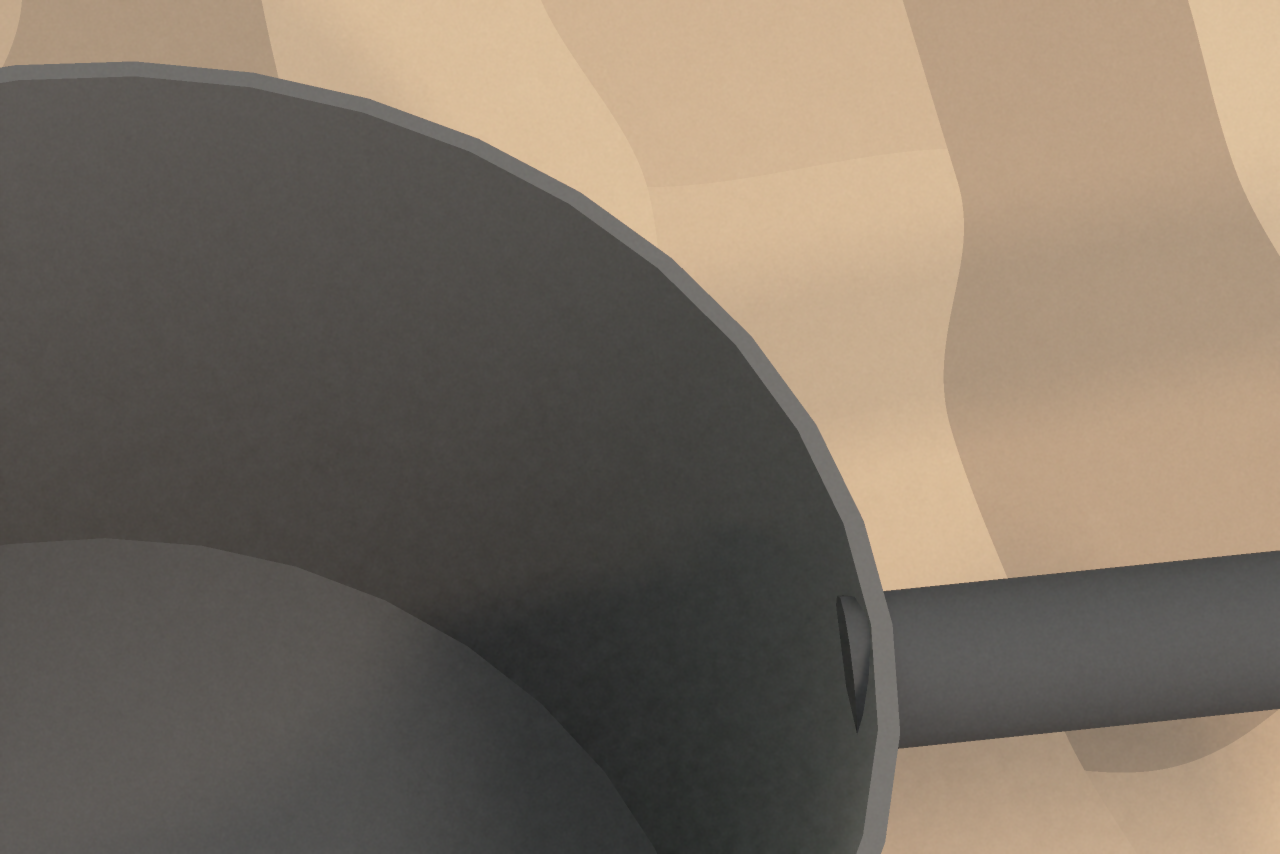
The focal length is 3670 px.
d_depth(pixel x=1198, y=255, pixel x=41, y=313): 13.3 cm.
pixel x=5, y=310 to pixel x=1198, y=255 straight line: 24.7 cm.
pixel x=128, y=249 depth from viewpoint: 56.6 cm.
pixel x=631, y=787 depth: 60.1 cm.
pixel x=664, y=489 distance from viewpoint: 55.5 cm.
